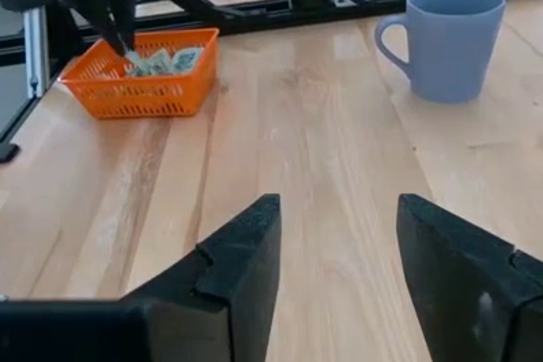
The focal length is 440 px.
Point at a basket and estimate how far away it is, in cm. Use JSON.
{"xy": [116, 97], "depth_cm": 46.9}
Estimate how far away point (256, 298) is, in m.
0.075
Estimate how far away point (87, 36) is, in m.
0.656
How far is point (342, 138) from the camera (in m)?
0.420
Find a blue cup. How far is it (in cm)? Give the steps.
Pixel: (451, 19)
Edges: (381, 20), (491, 52)
Size in pixels = sqrt((491 - 381)**2 + (52 - 20)**2) = 115 px
True size ~ 10.6 cm
Distance = focal length * true size / size in pixels = 440 * 10.6 / 115 = 40.6 cm
